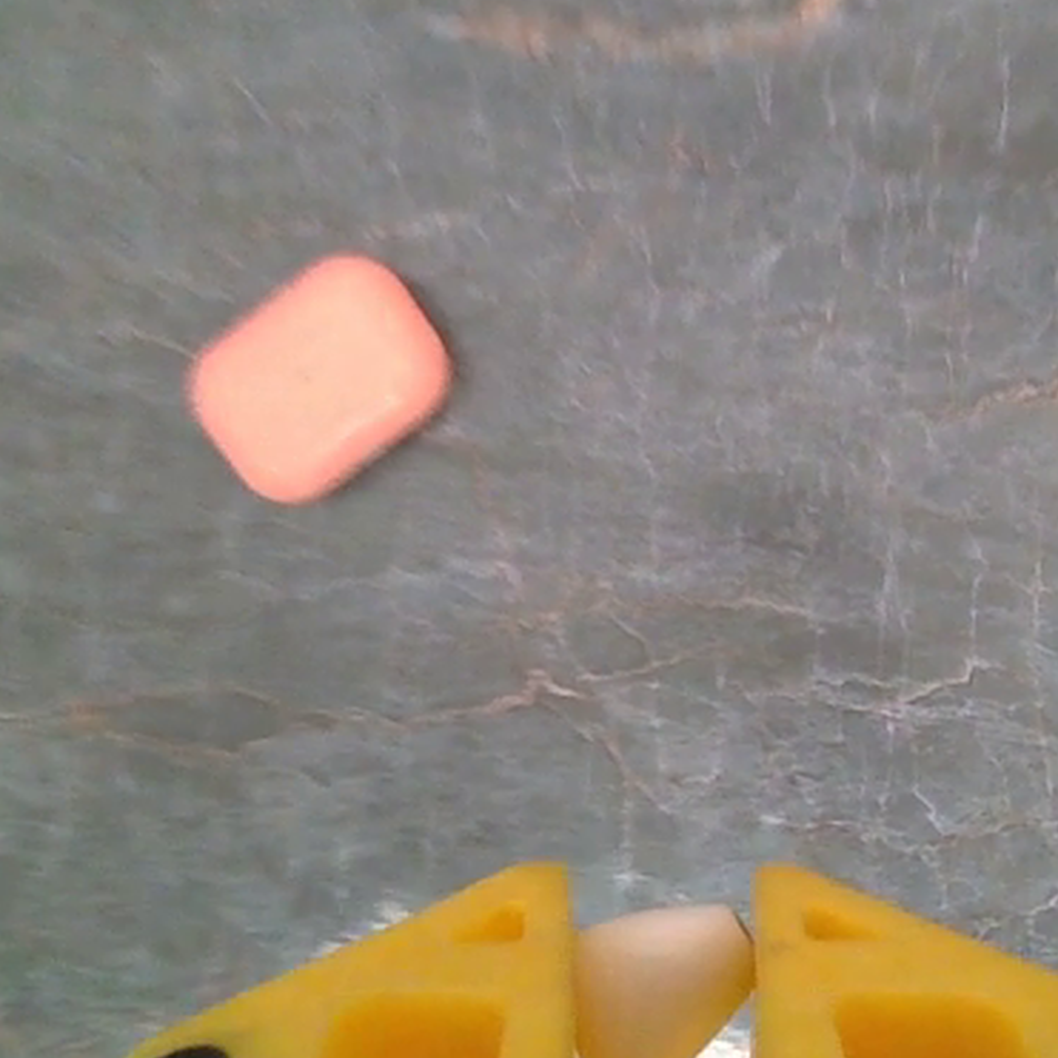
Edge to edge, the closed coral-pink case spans 0.06 m.
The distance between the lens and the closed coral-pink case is 0.26 m.
